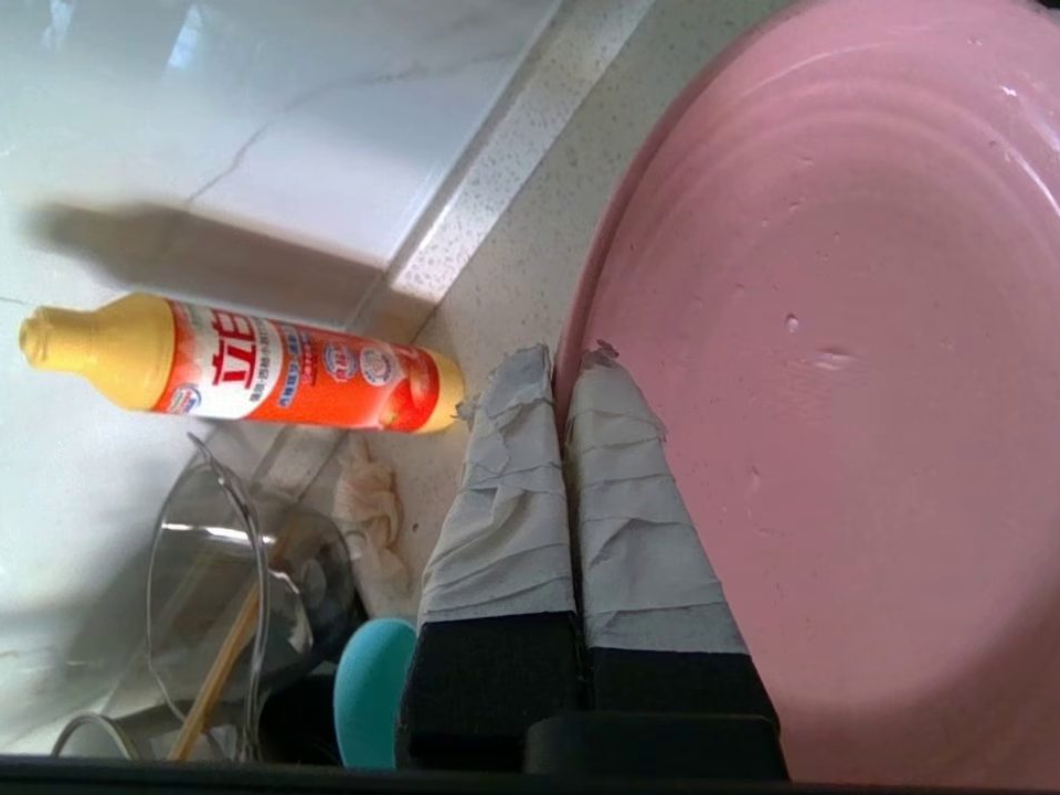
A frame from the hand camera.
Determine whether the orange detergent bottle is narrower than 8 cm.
Yes
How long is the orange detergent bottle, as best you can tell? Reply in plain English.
Looks like 23.8 cm.
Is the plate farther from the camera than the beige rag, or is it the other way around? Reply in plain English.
My answer is the beige rag.
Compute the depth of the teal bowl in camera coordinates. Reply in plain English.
Estimated at 44.3 cm.
